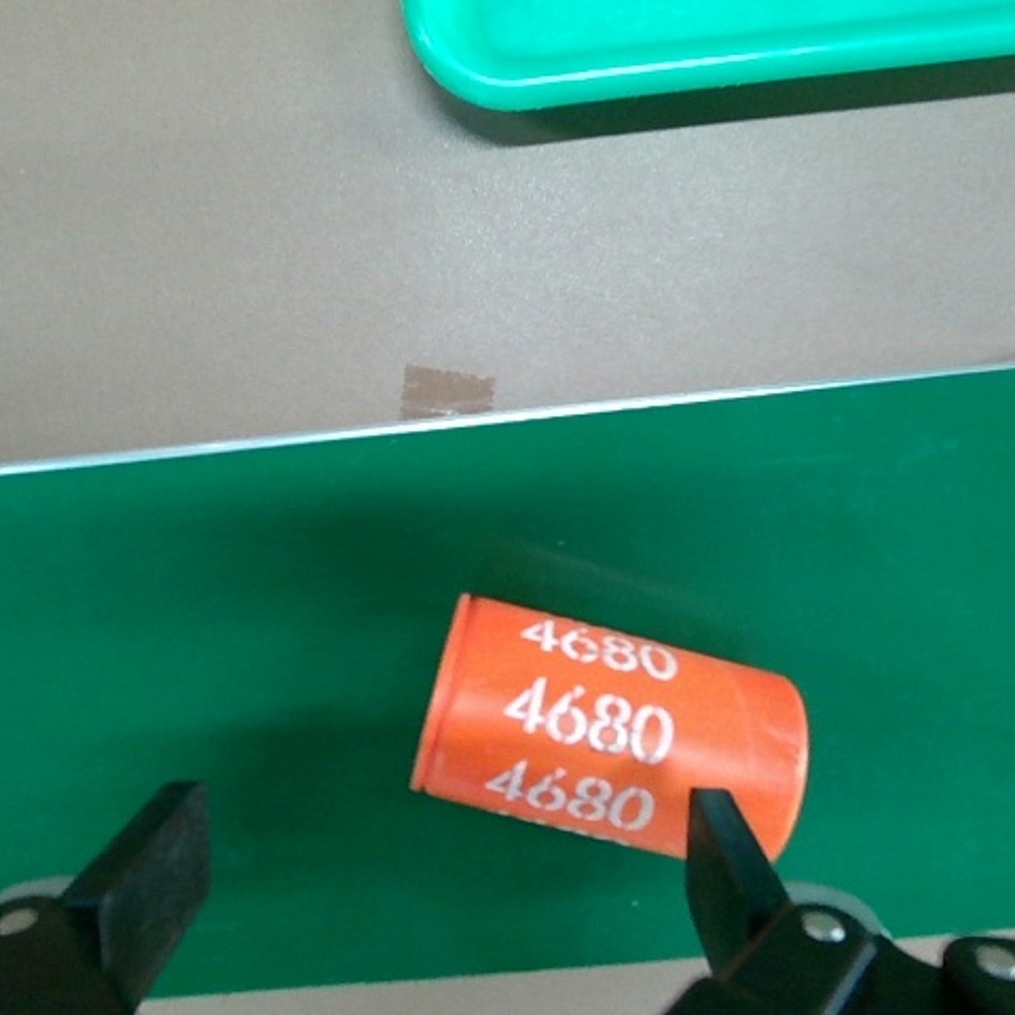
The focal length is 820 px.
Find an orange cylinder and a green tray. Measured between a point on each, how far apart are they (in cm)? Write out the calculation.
Orange cylinder: pixel (567, 724), depth ≈ 16.3 cm
Green tray: pixel (510, 53), depth ≈ 24.3 cm
Difference in the image plane ≈ 17.9 cm
Depth difference = 24.3 - 16.3 = 8.0 cm
Total distance = √(difference in the image plane² + depth difference²) = √(17.9² + 8.0²) = 19.6 cm
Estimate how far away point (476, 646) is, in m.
0.166
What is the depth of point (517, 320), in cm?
26.1
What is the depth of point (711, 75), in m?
0.226
